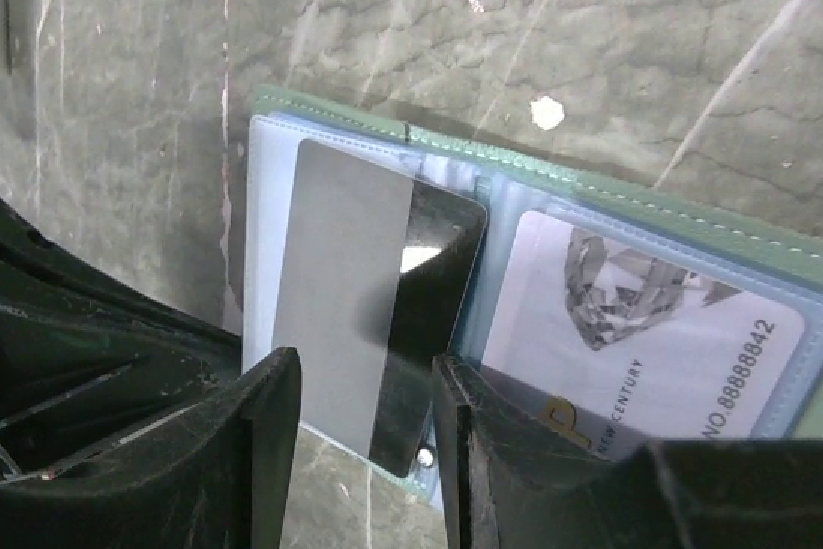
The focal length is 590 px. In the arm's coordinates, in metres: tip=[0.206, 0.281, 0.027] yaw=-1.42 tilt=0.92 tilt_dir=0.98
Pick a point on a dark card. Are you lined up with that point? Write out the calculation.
Dark card: pixel (371, 294)
Spot straight below the gripper: (404, 344)
Error right in the picture ≈ -0.011 m
Error up in the picture ≈ 0.012 m
Picture right, in the arm's axes = (cos(yaw), sin(yaw)) = (cos(-1.42), sin(-1.42)) = (0.150, -0.989)
Picture up, in the arm's axes = (-sin(yaw), cos(yaw)) = (0.989, 0.150)
Move = error right × picture right + error up × picture up = -0.011 × (0.150, -0.989) + 0.012 × (0.989, 0.150) = (0.010, 0.013) m
New position = tip + move = (0.206, 0.281) + (0.010, 0.013) = (0.216, 0.294) m
Length of the move = √(0.010² + 0.013²) = 0.016 m
Lined up (within 0.02 m)? 0.016 < 0.02, so yes
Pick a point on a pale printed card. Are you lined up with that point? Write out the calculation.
Pale printed card: pixel (648, 339)
Spot straight below the gripper: (404, 344)
Error right in the picture ≈ 0.060 m
Error up in the picture ≈ 0.018 m
Picture right, in the arm's axes = (cos(yaw), sin(yaw)) = (cos(-1.42), sin(-1.42)) = (0.150, -0.989)
Picture up, in the arm's axes = (-sin(yaw), cos(yaw)) = (0.989, 0.150)
Move = error right × picture right + error up × picture up = 0.060 × (0.150, -0.989) + 0.018 × (0.989, 0.150) = (0.027, -0.057) m
New position = tip + move = (0.206, 0.281) + (0.027, -0.057) = (0.233, 0.224) m
Length of the move = √(0.027² + (-0.057)²) = 0.063 m
Lined up (within 0.02 m)? 0.063 ≥ 0.02, so no
